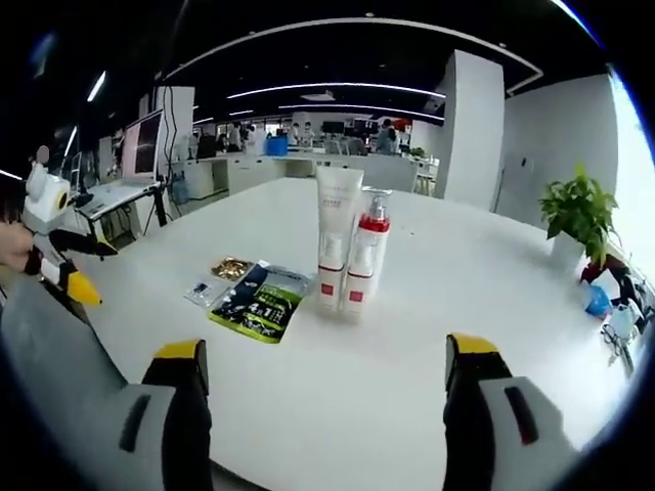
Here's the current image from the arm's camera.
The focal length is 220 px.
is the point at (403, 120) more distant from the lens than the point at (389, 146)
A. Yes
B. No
A.
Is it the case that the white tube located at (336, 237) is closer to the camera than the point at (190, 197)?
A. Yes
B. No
A.
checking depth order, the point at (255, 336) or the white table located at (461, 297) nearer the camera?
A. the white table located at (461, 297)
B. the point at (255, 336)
B.
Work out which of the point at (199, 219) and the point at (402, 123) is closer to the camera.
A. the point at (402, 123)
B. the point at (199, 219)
B.
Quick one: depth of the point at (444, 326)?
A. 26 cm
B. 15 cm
A.
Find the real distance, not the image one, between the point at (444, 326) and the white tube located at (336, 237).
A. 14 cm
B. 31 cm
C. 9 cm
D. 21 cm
D.
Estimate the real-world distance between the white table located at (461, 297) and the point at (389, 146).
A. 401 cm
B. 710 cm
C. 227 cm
A.
